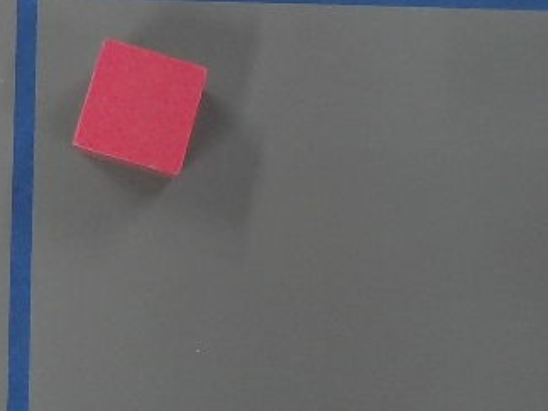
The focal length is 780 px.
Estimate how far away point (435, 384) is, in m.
0.408
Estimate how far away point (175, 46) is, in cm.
40.7
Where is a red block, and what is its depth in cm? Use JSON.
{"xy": [142, 102], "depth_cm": 35.1}
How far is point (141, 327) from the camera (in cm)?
39.3
